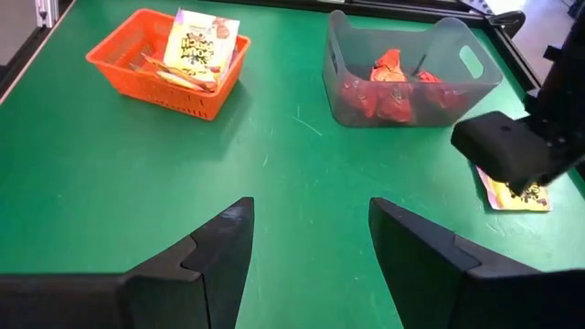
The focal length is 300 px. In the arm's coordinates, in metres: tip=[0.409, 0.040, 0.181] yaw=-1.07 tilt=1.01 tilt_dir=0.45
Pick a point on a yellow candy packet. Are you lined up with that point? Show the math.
Yellow candy packet: at (533, 201)
Where the gripper would land, going straight down: (284, 312)
Error right in the image ≈ 0.285 m
Error up in the image ≈ 0.120 m
Image right, in the arm's axes = (cos(yaw), sin(yaw)) = (cos(-1.07), sin(-1.07)) = (0.480, -0.877)
Image up, in the arm's axes = (-sin(yaw), cos(yaw)) = (0.877, 0.480)
Move = error right × image right + error up × image up = 0.285 × (0.480, -0.877) + 0.120 × (0.877, 0.480) = (0.242, -0.192) m
New position = tip + move = (0.409, 0.040) + (0.242, -0.192) = (0.651, -0.152) m
Length of the move = √(0.242² + (-0.192)²) = 0.309 m
Lined up (within 0.02 m)? 0.309 ≥ 0.02, so no
